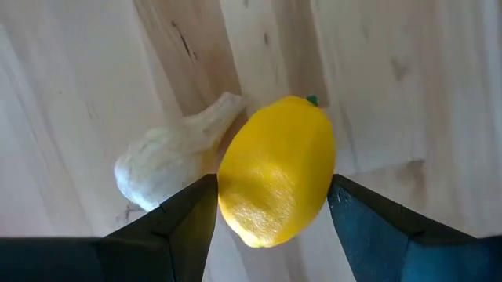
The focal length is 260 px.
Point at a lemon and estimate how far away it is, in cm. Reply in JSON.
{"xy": [278, 163], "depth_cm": 9.3}
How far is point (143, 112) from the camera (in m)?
0.14
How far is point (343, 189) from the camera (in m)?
0.09
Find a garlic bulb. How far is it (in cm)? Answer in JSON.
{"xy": [168, 160], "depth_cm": 10.9}
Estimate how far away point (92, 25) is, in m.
0.13
